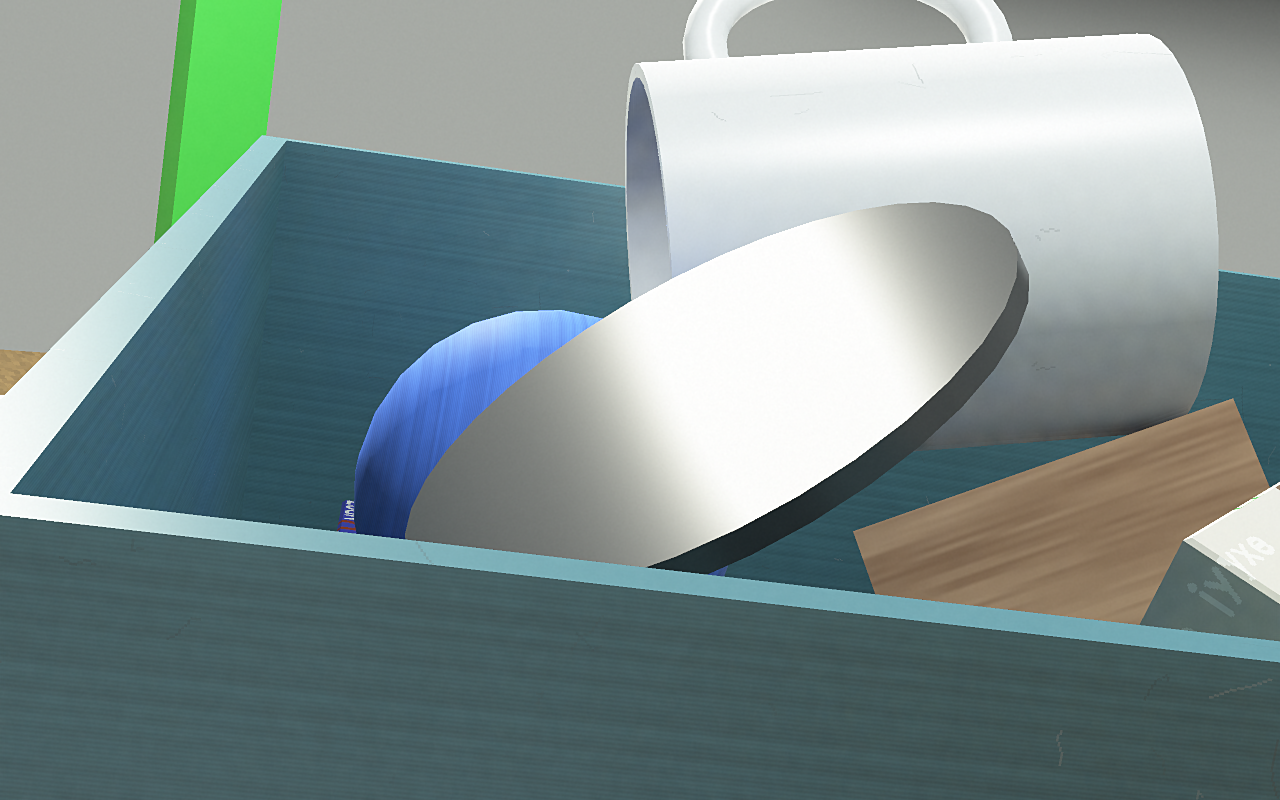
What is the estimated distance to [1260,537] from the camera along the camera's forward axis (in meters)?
0.335

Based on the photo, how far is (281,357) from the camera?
1.779 ft

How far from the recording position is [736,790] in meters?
0.158

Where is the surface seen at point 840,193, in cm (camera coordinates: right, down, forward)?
(3.9, -4.1, 42.6)

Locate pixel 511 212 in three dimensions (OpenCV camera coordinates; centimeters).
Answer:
(-3.2, -4.7, 54.2)

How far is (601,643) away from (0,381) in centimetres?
425.9

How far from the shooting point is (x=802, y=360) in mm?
299

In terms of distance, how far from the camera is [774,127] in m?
0.431

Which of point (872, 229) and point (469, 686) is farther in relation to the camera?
point (872, 229)

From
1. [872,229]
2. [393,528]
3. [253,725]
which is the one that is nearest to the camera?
[253,725]

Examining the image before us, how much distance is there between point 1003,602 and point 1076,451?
126 millimetres

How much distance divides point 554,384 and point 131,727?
0.189 metres

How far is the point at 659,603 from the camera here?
6.08 inches

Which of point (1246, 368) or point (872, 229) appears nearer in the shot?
point (872, 229)

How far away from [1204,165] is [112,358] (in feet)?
0.916

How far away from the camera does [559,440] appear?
317 mm

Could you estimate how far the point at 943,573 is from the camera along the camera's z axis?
0.456 meters

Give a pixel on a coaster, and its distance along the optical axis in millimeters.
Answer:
[738, 395], 299 millimeters
